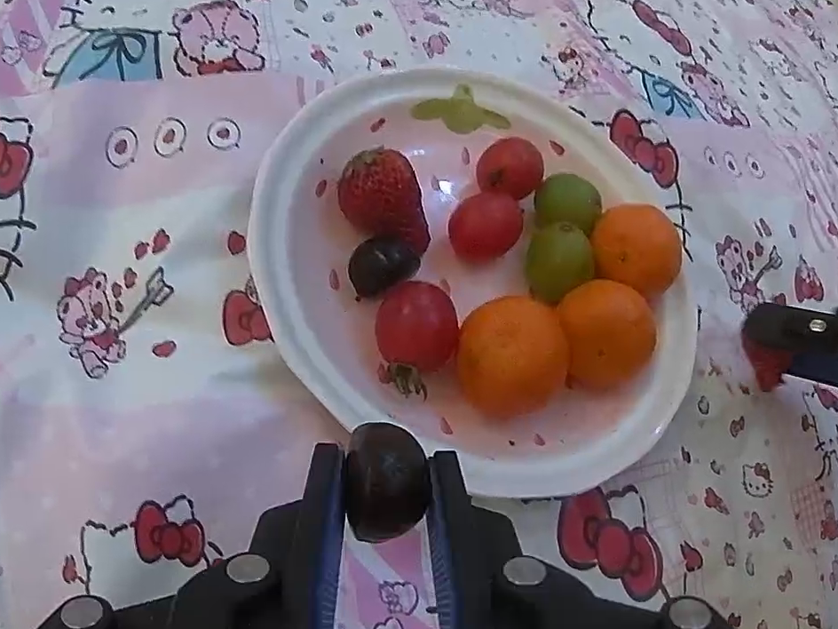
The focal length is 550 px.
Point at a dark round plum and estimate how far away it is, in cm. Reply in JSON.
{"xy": [386, 495], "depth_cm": 10.8}
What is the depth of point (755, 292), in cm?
25.8
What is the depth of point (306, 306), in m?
0.194
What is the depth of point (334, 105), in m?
0.221
